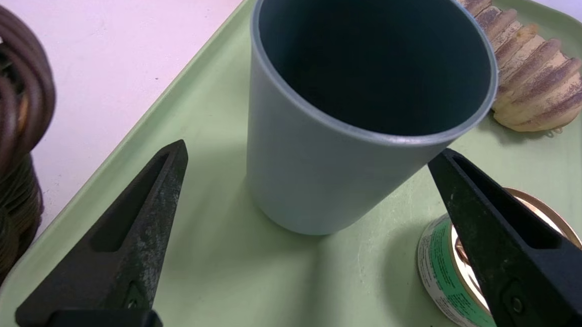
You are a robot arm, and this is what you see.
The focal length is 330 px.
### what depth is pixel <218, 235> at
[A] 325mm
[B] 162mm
[B] 162mm

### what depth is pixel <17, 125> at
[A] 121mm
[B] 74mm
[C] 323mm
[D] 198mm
[B] 74mm

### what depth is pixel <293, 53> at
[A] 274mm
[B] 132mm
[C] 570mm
[B] 132mm

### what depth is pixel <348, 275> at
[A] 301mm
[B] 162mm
[B] 162mm

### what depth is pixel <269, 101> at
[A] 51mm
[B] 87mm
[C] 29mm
[B] 87mm

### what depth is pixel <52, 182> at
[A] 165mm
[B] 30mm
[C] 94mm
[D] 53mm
[A] 165mm

